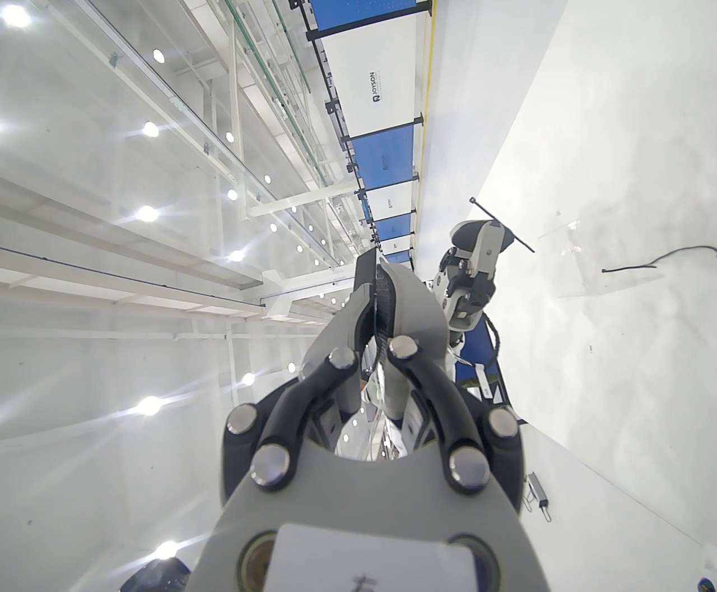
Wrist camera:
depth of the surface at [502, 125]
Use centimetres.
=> The surface at [502, 125] sits about 177.3 cm away.
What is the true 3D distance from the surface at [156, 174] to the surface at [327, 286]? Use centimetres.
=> 374.7 cm
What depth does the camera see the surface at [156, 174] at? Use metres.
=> Its depth is about 4.057 m.
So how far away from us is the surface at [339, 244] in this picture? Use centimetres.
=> It's roughly 753.2 cm from the lens.
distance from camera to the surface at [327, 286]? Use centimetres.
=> The camera is 613.0 cm from the surface at [327, 286].
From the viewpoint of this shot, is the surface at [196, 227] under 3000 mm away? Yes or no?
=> no
